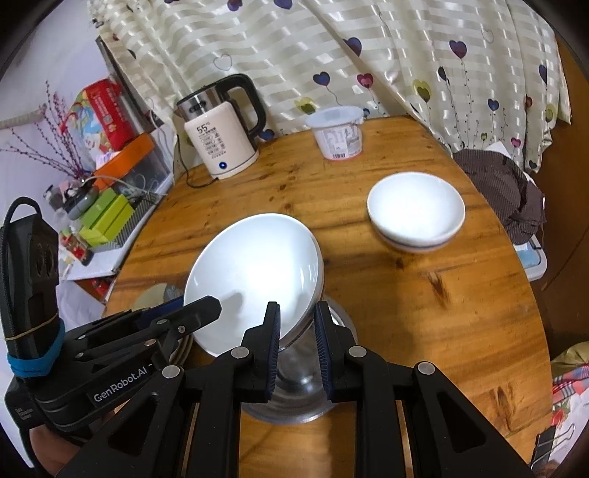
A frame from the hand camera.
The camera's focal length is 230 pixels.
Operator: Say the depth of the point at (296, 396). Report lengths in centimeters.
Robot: Roughly 18.4 cm.
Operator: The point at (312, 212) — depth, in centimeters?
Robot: The camera is 34.7 cm from the point at (312, 212).
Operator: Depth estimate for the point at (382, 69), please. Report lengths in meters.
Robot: 0.385 m from the camera.
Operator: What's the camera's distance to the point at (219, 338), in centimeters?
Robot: Close to 15.4 cm.
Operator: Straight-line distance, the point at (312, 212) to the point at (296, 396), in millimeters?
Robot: About 257 mm, straight-line.
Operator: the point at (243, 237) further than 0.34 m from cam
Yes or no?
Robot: no
